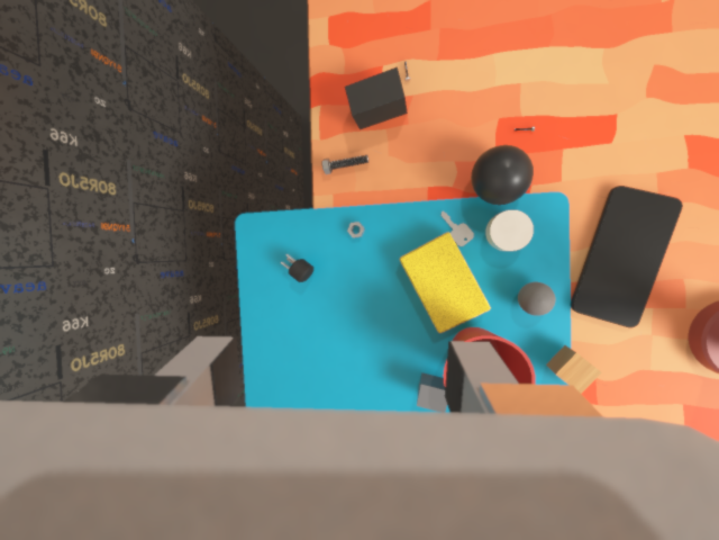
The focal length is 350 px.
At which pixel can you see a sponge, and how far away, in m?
(444,282), 0.421 m

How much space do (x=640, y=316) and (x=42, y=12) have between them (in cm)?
83.8

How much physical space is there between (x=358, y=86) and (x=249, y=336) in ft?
1.21

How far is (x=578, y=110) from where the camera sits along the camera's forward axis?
0.41m

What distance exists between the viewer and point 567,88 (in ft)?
1.35

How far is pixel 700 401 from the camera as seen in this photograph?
0.40 metres

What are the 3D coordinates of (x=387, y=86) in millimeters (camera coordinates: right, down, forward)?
(32, -214, 403)

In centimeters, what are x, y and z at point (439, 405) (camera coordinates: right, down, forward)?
(9.7, 16.4, 41.7)

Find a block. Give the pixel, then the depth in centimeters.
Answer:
[431, 393], 41.8 centimeters

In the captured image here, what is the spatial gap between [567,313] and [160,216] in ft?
2.25

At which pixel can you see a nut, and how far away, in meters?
(351, 230), 0.459 meters

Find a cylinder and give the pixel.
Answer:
[509, 231]

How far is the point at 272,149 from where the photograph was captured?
3.678 feet

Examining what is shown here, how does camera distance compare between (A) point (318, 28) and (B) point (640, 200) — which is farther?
(A) point (318, 28)

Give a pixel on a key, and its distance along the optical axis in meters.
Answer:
[458, 231], 0.439 meters

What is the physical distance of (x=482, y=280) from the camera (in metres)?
0.44

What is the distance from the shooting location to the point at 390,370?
0.47 metres

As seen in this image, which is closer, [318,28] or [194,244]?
[318,28]

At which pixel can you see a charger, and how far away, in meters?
(299, 269), 0.450 meters

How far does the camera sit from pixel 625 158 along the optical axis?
1.326 feet

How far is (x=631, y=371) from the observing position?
1.361ft

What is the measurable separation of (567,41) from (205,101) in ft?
2.33

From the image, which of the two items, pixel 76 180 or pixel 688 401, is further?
pixel 76 180
